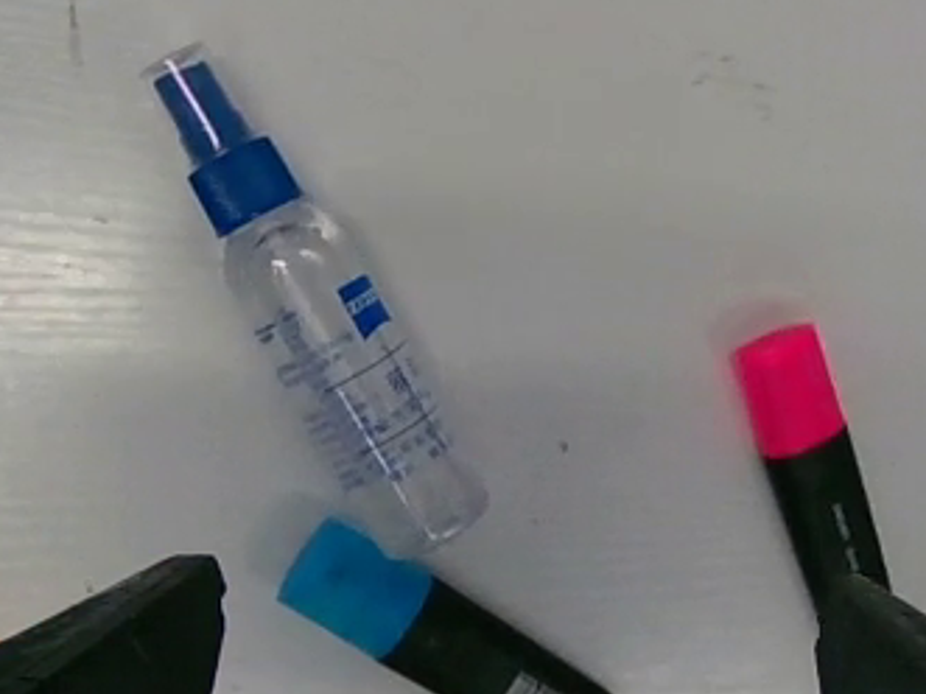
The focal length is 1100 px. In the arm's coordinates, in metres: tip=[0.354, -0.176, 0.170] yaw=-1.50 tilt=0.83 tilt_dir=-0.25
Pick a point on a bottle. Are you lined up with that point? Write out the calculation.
Bottle: pixel (348, 362)
Going straight down, the gripper lands at: (357, 478)
Offset right in the image ≈ -0.003 m
Offset up in the image ≈ 0.029 m
Image right, in the arm's axes = (cos(yaw), sin(yaw)) = (cos(-1.50), sin(-1.50)) = (0.071, -0.997)
Image up, in the arm's axes = (-sin(yaw), cos(yaw)) = (0.997, 0.071)
Move = offset right · image right + offset up · image up = -0.003 · (0.071, -0.997) + 0.029 · (0.997, 0.071) = (0.029, 0.005) m
Target = tip + move = (0.354, -0.176) + (0.029, 0.005) = (0.383, -0.171) m
Distance to move = √(0.029² + 0.005²) = 0.029 m
Lined up (within 0.02 m)? 0.029 ≥ 0.02, so no
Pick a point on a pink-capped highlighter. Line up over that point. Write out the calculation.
Pink-capped highlighter: pixel (784, 373)
Going straight down, the gripper lands at: (357, 478)
Offset right in the image ≈ 0.122 m
Offset up in the image ≈ 0.026 m
Image right, in the arm's axes = (cos(yaw), sin(yaw)) = (cos(-1.50), sin(-1.50)) = (0.071, -0.997)
Image up, in the arm's axes = (-sin(yaw), cos(yaw)) = (0.997, 0.071)
Move = offset right · image right + offset up · image up = 0.122 · (0.071, -0.997) + 0.026 · (0.997, 0.071) = (0.035, -0.120) m
Target = tip + move = (0.354, -0.176) + (0.035, -0.120) = (0.389, -0.296) m
Distance to move = √(0.035² + (-0.120)²) = 0.125 m
Lined up to begin with (within 0.02 m)? 0.125 ≥ 0.02, so no
